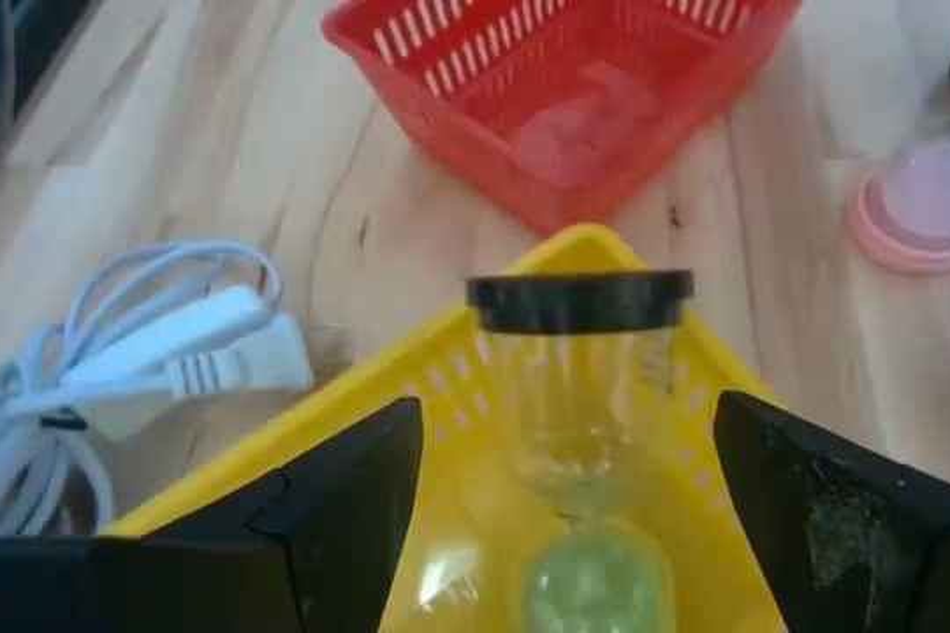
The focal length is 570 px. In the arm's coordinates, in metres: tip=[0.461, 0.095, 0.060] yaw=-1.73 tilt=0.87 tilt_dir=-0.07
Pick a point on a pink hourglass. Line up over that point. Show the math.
Pink hourglass: at (943, 167)
Where the gripper would land: (577, 421)
Error right in the image ≈ 0.117 m
Error up in the image ≈ 0.091 m
Image right, in the arm's axes = (cos(yaw), sin(yaw)) = (cos(-1.73), sin(-1.73)) = (-0.159, -0.987)
Image up, in the arm's axes = (-sin(yaw), cos(yaw)) = (0.987, -0.159)
Move = error right × image right + error up × image up = 0.117 × (-0.159, -0.987) + 0.091 × (0.987, -0.159) = (0.071, -0.130) m
Goal = tip + move = (0.461, 0.095) + (0.071, -0.130) = (0.532, -0.035) m
Length of the move = √(0.071² + (-0.130)²) = 0.148 m
Lined up to begin with (within 0.02 m)? 0.148 ≥ 0.02, so no
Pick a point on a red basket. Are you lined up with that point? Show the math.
Red basket: at (556, 88)
Where the gripper would land: (577, 421)
Error right in the image ≈ -0.003 m
Error up in the image ≈ 0.169 m
Image right, in the arm's axes = (cos(yaw), sin(yaw)) = (cos(-1.73), sin(-1.73)) = (-0.159, -0.987)
Image up, in the arm's axes = (-sin(yaw), cos(yaw)) = (0.987, -0.159)
Move = error right × image right + error up × image up = -0.003 × (-0.159, -0.987) + 0.169 × (0.987, -0.159) = (0.167, -0.024) m
Goal = tip + move = (0.461, 0.095) + (0.167, -0.024) = (0.628, 0.071) m
Length of the move = √(0.167² + (-0.024)²) = 0.169 m
Lined up (within 0.02 m)? 0.169 ≥ 0.02, so no
